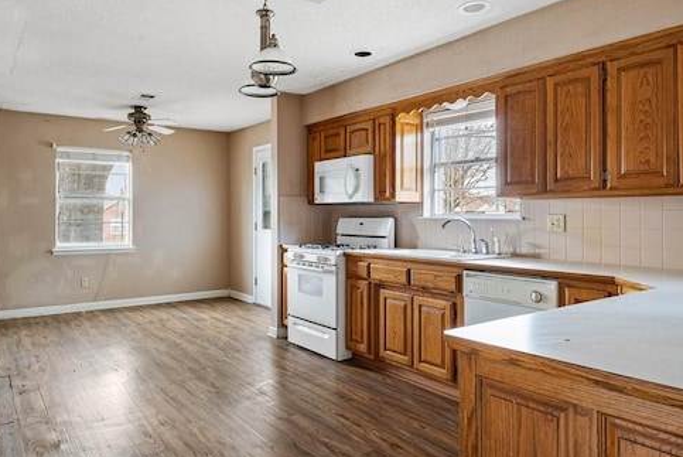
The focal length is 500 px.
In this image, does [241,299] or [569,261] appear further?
[241,299]

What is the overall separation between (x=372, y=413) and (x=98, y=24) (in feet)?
10.2

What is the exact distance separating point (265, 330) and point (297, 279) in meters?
0.95

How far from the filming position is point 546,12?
3101 millimetres

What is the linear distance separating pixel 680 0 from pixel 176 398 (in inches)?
147

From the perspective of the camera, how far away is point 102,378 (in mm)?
3810

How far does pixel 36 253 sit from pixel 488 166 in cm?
542

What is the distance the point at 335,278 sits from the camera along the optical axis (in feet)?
14.2

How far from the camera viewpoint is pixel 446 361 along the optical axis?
340 cm

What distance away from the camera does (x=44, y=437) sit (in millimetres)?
2784

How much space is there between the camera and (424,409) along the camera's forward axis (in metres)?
3.23

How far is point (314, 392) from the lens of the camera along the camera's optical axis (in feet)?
11.5

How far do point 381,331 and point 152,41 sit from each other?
9.20 ft

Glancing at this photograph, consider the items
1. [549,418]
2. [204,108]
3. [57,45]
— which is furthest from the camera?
[204,108]

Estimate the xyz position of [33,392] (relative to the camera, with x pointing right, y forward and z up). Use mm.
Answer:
(-2165, 3499, -1151)

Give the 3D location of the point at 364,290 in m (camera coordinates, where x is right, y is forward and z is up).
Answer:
(0.19, 4.17, -0.51)

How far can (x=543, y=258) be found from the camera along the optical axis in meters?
3.45

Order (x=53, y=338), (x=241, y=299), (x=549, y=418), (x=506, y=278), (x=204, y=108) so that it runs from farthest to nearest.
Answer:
(x=241, y=299), (x=204, y=108), (x=53, y=338), (x=506, y=278), (x=549, y=418)

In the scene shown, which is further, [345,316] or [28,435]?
[345,316]

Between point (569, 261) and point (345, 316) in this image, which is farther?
point (345, 316)

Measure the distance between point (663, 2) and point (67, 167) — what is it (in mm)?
6400

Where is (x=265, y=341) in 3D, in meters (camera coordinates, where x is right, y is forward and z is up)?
(-0.75, 4.91, -1.11)

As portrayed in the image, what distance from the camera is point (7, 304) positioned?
5.93m
